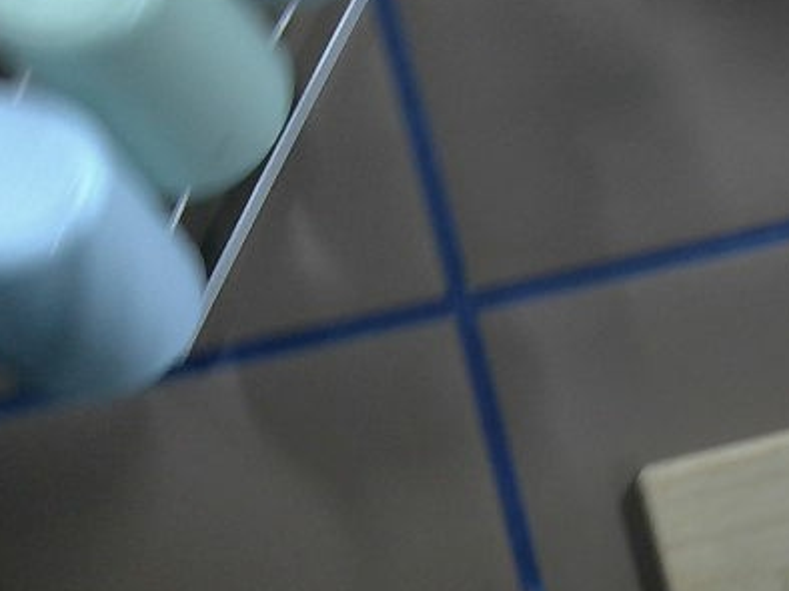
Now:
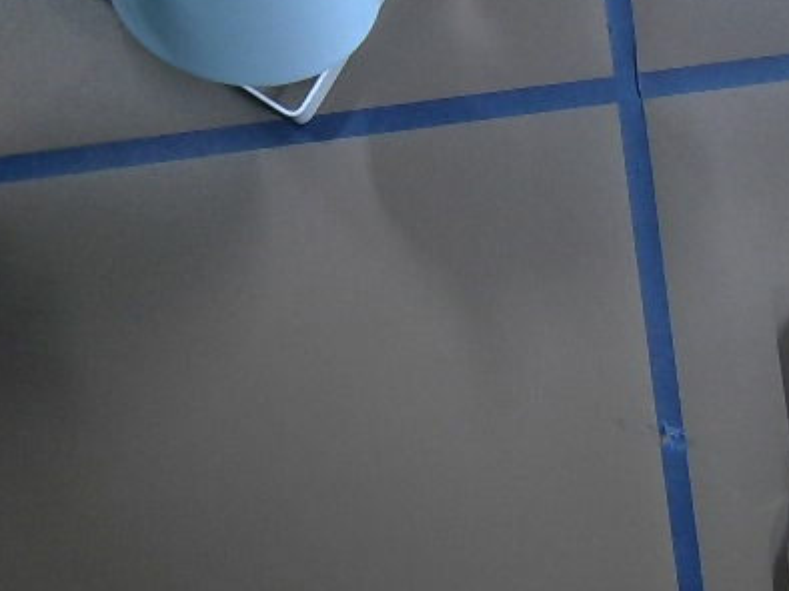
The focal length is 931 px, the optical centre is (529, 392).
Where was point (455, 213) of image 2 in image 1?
[321, 424]
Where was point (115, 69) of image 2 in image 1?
hidden
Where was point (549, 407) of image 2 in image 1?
[422, 585]
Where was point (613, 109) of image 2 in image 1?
[451, 321]
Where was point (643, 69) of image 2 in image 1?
[473, 286]
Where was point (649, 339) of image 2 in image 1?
[505, 517]
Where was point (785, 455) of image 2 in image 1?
out of view
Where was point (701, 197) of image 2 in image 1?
[538, 389]
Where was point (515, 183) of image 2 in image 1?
[371, 393]
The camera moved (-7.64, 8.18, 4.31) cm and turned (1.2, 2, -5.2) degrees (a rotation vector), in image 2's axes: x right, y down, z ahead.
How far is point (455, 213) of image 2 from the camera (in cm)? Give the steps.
In image 1: (321, 424)
Lens distortion: small
Corrected for the turn = (321, 424) rotated by (-1.2, -2, 5.2) degrees = (284, 423)
Disparity in y = 423 − 213 = 210 px
Pixels from centre = 423 − 392 = 31 px
Depth = (focal length × move down − pixels from centre × move ahead) ÷ disparity = (931 × 8.18 − 31 × 4.31) ÷ 210 = (7615.58 − 133.61) ÷ 210 = 7481.97 ÷ 210 = 35.6 cm
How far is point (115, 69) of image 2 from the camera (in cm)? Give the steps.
In image 1: hidden, so can't triangulate
Depth ≈ 34.6 cm
